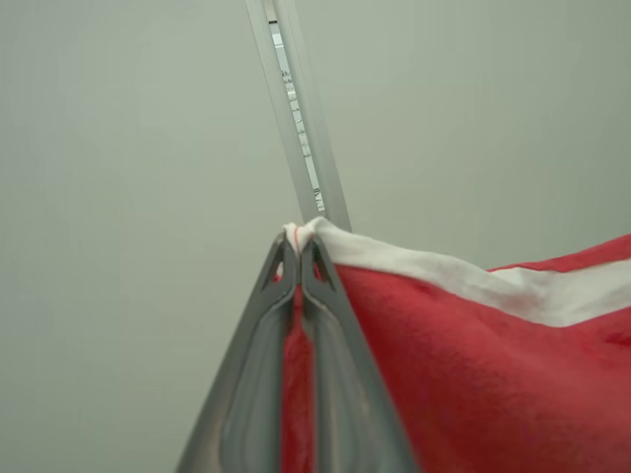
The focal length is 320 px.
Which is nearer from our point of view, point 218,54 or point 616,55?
point 218,54

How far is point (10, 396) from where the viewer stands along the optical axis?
1.394 feet

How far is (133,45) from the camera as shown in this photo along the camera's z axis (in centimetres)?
47.9

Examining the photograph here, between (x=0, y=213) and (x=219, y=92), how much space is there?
37.9cm

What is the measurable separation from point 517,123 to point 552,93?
0.126 metres

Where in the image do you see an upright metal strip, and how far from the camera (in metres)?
[294,118], 0.561 metres

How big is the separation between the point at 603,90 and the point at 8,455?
1.356 meters

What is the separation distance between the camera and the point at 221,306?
0.515 m

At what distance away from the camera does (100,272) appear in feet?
1.514

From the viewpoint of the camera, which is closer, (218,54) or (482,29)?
(218,54)

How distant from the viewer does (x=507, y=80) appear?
2.258 ft

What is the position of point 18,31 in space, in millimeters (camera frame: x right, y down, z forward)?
(-449, -311, 422)

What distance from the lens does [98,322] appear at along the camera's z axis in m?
0.460

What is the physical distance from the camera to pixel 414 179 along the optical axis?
62.3 centimetres

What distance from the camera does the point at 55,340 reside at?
44.1cm

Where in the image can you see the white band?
(524, 290)

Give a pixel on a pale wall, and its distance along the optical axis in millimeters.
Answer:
[65,198], 448 millimeters

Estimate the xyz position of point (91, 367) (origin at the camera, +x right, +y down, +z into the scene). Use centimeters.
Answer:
(-33.6, 19.8, 45.5)

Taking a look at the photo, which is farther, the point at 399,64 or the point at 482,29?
the point at 482,29

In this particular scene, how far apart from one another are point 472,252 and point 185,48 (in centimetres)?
64.2
